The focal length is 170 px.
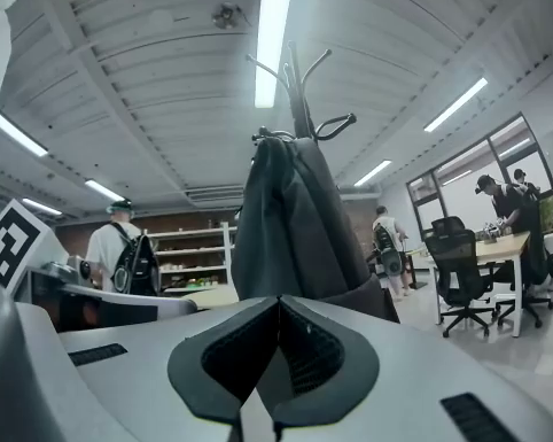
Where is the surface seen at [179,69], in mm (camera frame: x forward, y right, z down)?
(1215, -955, -1467)

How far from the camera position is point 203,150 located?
2.527 metres

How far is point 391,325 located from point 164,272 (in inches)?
183.84

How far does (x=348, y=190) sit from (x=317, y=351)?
183.71 inches

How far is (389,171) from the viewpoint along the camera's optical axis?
377.7 cm

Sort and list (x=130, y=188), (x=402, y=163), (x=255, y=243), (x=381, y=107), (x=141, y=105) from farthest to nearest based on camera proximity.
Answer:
(x=402, y=163) > (x=130, y=188) > (x=381, y=107) > (x=141, y=105) > (x=255, y=243)

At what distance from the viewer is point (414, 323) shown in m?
1.516

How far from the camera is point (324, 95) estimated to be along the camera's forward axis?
5.814 ft

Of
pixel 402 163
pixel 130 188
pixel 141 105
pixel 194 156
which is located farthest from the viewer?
pixel 402 163

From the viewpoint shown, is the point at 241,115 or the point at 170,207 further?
the point at 170,207

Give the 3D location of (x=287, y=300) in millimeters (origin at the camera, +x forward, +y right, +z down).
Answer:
(100, 6, 48)

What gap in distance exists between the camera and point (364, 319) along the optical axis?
7.6 cm

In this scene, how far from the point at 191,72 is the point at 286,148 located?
193.7 cm

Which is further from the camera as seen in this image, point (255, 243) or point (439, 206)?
point (439, 206)

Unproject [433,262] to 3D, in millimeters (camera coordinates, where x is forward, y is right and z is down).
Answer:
(1392, 1596, 440)

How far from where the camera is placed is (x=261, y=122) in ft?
6.995

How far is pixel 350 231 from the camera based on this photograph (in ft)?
0.558

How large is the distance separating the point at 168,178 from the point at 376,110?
140.16 inches

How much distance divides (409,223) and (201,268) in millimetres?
5086

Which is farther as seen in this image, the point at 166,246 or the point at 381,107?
the point at 166,246

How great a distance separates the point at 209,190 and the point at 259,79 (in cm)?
285.4

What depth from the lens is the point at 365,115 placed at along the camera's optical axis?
210.5cm

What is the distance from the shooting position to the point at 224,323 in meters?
0.075
